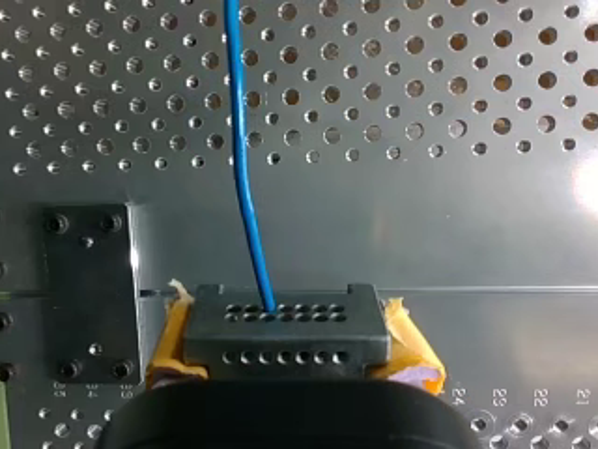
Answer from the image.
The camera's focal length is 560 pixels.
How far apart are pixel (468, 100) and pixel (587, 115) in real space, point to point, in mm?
~56 mm
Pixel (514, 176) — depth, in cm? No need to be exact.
~28 cm
